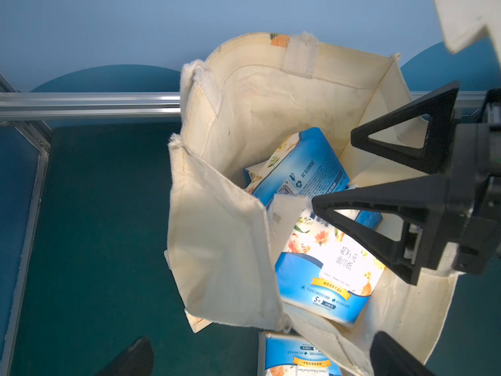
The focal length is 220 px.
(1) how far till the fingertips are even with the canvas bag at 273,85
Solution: Roughly 8.8 inches
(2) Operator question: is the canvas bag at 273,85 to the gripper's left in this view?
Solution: No
